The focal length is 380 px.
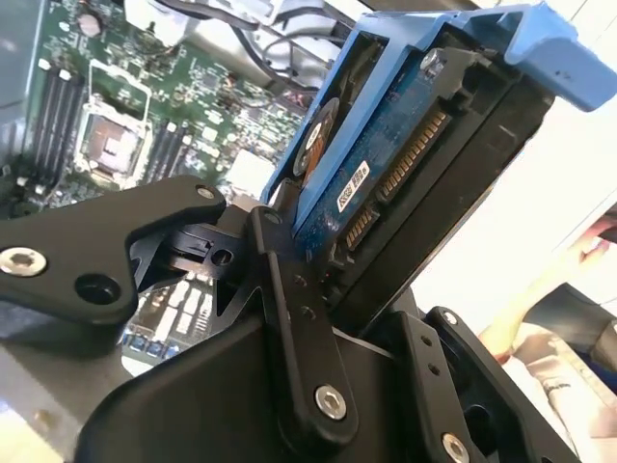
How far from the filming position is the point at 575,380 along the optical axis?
0.847 metres

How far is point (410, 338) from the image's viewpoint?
9.1cm

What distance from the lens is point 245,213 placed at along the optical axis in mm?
115

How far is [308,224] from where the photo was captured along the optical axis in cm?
11.7

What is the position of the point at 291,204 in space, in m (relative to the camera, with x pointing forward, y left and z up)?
(0.132, 0.006, 0.010)

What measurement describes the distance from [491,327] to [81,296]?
790 mm

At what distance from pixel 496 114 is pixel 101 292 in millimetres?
83

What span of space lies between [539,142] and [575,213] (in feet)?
0.427

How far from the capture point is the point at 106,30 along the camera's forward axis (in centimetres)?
38.6

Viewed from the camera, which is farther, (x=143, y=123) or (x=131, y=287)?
(x=143, y=123)

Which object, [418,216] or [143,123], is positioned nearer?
[418,216]

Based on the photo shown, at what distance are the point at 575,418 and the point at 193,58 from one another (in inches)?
37.20

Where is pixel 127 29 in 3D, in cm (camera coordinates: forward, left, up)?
(38.6, 18.6, 21.0)

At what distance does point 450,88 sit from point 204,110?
1.288 feet

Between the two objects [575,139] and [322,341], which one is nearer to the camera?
[322,341]

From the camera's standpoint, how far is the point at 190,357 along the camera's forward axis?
0.217 ft

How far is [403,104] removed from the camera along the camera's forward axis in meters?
0.094

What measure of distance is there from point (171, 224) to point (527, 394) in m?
0.907

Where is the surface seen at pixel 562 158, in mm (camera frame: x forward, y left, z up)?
(478, -321, 97)

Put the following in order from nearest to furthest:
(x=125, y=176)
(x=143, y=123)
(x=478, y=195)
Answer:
(x=478, y=195) < (x=143, y=123) < (x=125, y=176)

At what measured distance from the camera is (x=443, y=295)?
0.591 meters

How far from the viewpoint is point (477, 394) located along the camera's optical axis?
0.096 metres

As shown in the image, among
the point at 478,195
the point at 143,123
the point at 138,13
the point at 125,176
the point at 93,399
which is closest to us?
the point at 93,399
